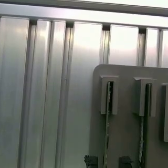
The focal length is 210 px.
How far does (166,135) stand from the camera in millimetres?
199

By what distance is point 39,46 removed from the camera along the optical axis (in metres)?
0.225

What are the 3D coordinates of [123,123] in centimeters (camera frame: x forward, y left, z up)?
(21.1, -4.0, -4.0)

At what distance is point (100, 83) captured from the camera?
0.674ft

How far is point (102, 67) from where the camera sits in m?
0.217

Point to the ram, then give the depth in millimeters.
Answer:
(106, 130), 194 millimeters

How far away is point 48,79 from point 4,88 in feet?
0.153

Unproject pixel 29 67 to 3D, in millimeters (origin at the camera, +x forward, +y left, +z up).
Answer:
(226, 58, 18)

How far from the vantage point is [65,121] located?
220 millimetres

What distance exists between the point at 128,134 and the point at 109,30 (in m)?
0.114

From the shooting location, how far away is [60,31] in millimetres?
225

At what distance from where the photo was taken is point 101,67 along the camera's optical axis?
0.712ft

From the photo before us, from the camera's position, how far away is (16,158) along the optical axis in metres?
0.220

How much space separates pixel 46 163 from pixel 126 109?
0.102 metres

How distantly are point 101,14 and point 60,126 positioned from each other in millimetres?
129
